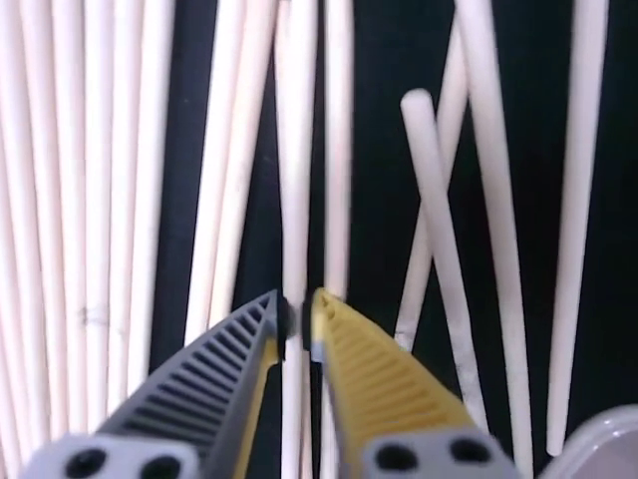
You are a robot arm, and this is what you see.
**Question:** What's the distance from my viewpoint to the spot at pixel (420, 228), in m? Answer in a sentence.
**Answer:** That's 0.122 m.

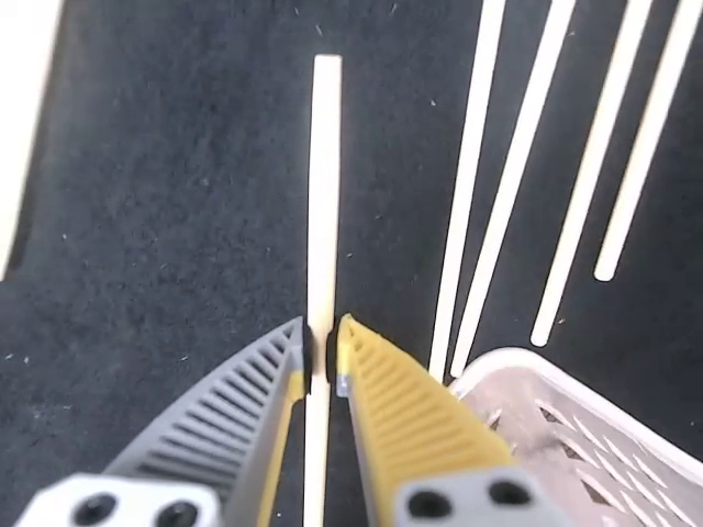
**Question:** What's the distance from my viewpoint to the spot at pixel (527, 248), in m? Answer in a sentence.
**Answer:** That's 0.178 m.

